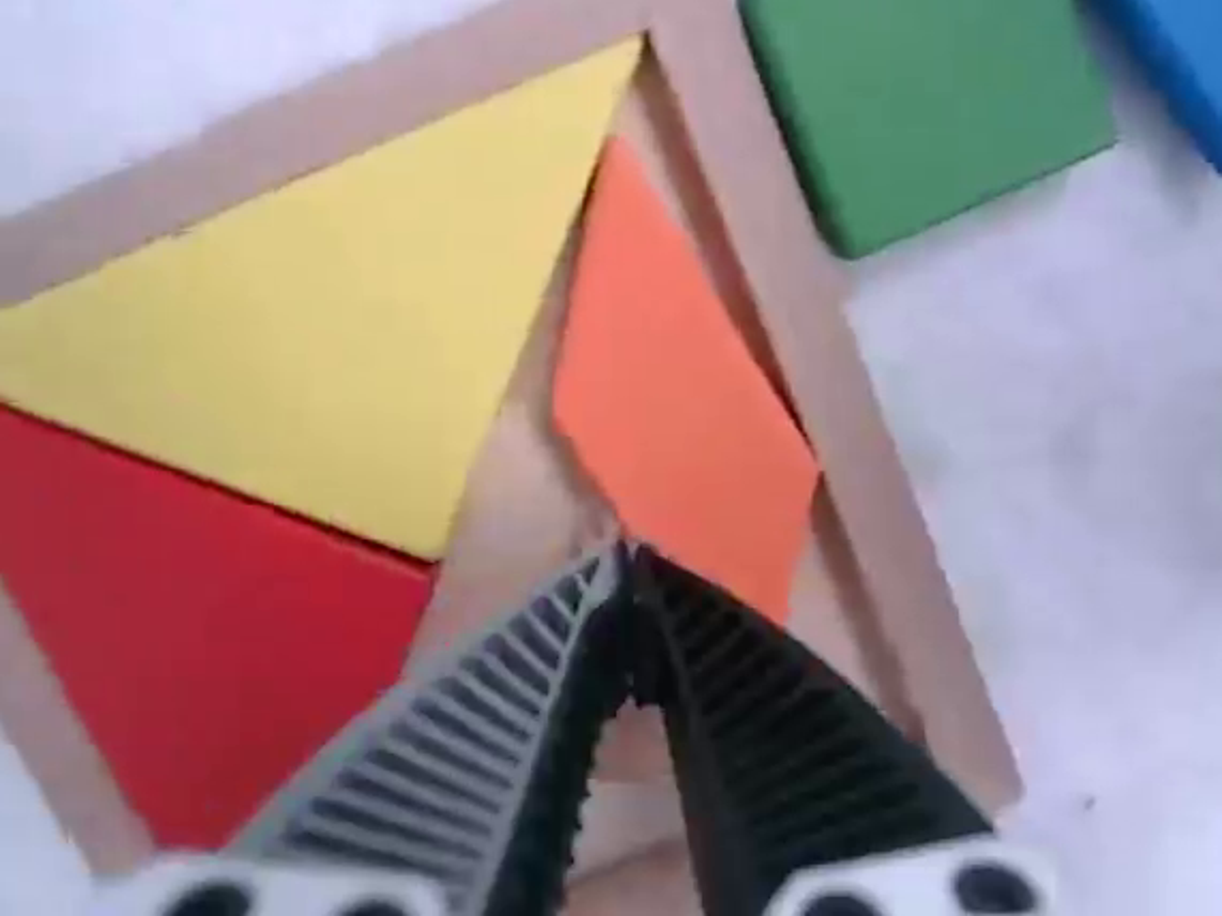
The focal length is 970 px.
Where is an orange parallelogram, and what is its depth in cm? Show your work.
Position in the image: (675, 422)
Endpoints: (578, 258), (786, 612)
Size in the image = sqrt((786 - 578)^2 + (612 - 258)^2) = 411 px
Actual size ≈ 5.3 cm
Distance from the camera = focal length * actual size / size in the image = 970 * 5.3 / 411 = 12.5 cm
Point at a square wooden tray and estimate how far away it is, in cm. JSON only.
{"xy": [857, 446], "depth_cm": 12.0}
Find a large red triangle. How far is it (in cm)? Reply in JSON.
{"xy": [195, 638], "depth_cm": 12.0}
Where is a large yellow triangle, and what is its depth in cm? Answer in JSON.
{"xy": [341, 315], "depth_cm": 11.3}
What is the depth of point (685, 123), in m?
0.11
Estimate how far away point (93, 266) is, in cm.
11.2
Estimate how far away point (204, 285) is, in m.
0.11
